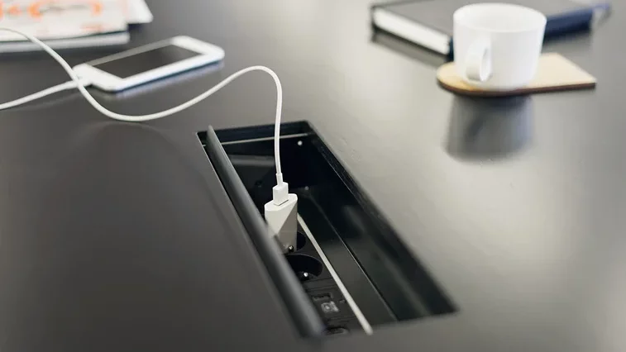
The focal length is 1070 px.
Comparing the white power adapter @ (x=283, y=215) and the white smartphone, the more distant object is the white smartphone.
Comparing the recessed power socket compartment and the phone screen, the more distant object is the phone screen.
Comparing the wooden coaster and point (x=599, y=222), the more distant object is the wooden coaster.
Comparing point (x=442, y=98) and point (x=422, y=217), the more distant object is point (x=442, y=98).
